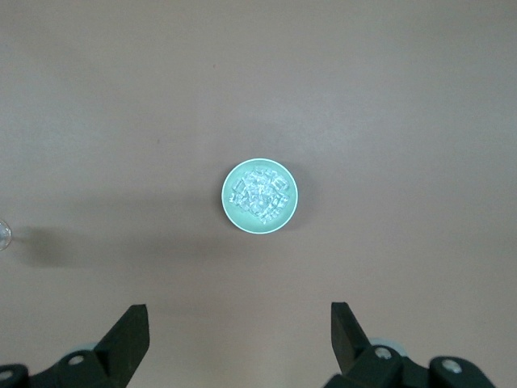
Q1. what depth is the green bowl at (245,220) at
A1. About 58cm.

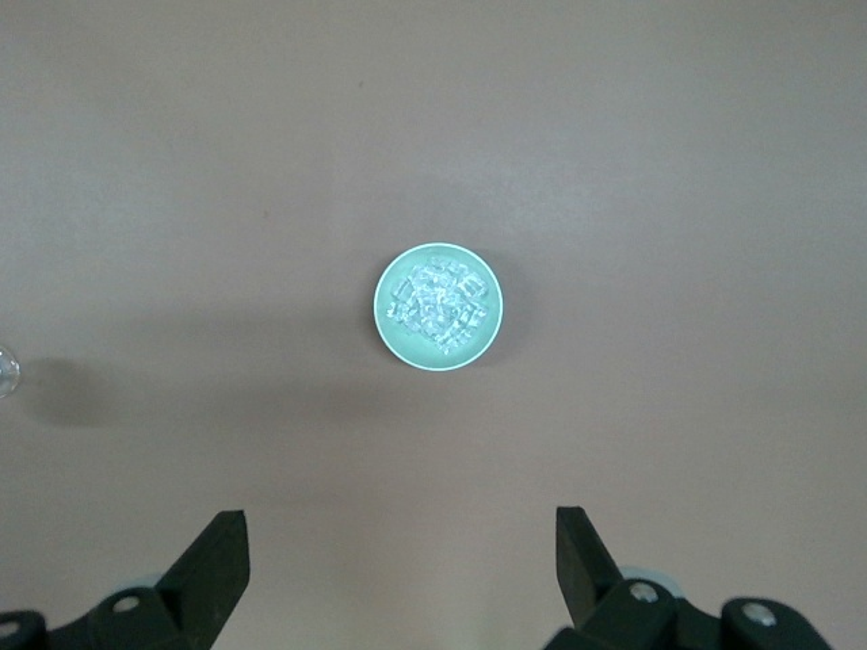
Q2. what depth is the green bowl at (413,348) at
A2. About 58cm.

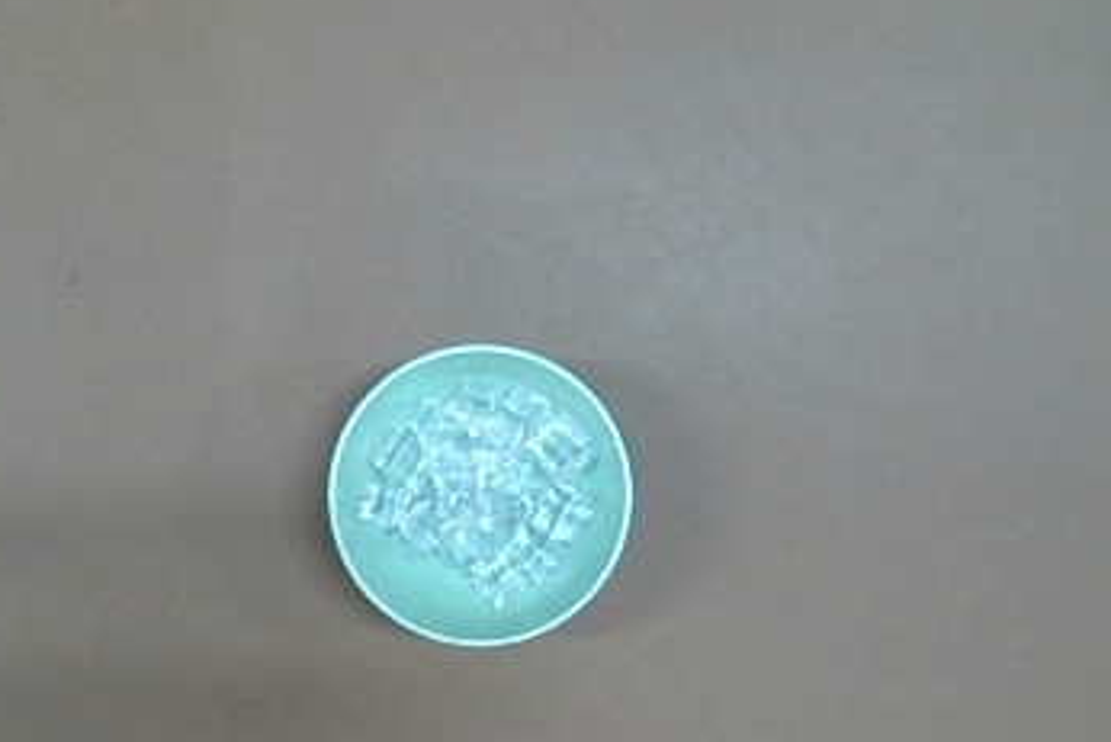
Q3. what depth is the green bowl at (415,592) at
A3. About 58cm.

